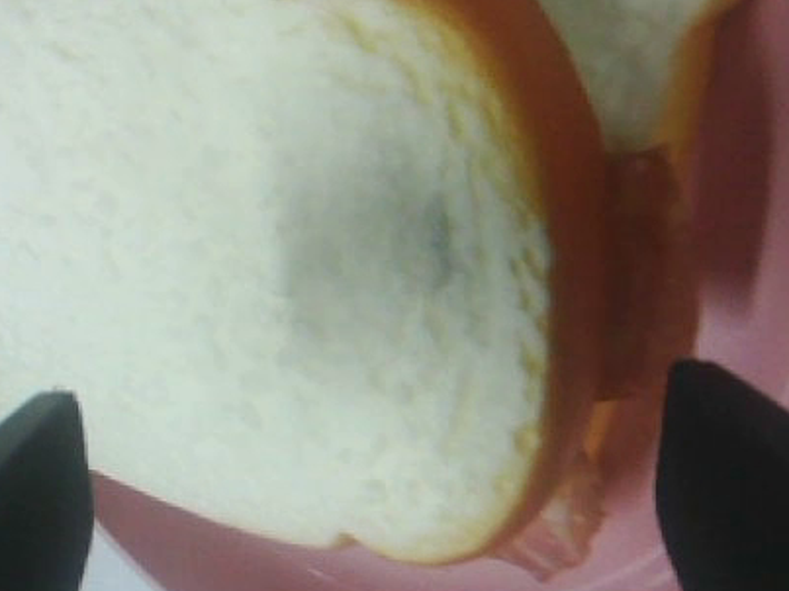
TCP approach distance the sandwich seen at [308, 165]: 3.6 cm
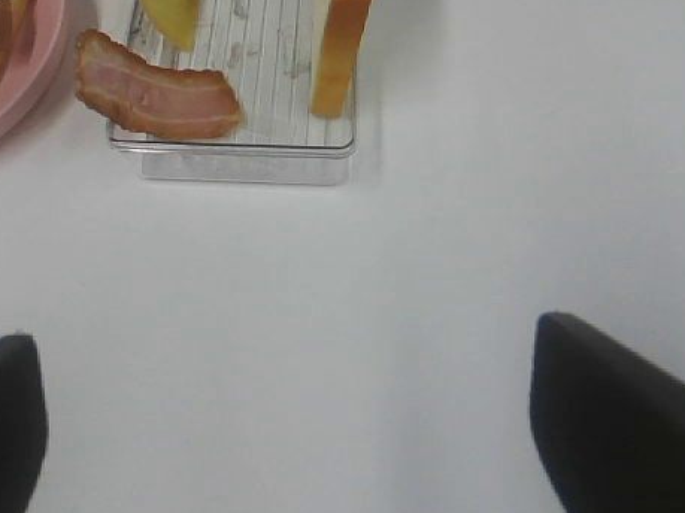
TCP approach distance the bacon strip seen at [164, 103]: 31.2 cm
